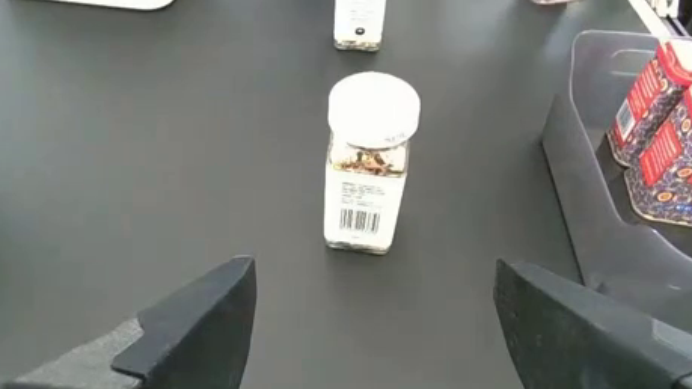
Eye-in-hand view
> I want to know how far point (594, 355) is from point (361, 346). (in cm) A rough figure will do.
roughly 21 centimeters
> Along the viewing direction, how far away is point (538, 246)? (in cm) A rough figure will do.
Maybe 32 centimeters.
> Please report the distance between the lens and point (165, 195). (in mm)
That's 330 millimeters.
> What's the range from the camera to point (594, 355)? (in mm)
Estimated at 73 millimeters.
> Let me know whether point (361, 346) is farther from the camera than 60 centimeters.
No
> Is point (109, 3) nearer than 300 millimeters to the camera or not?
No
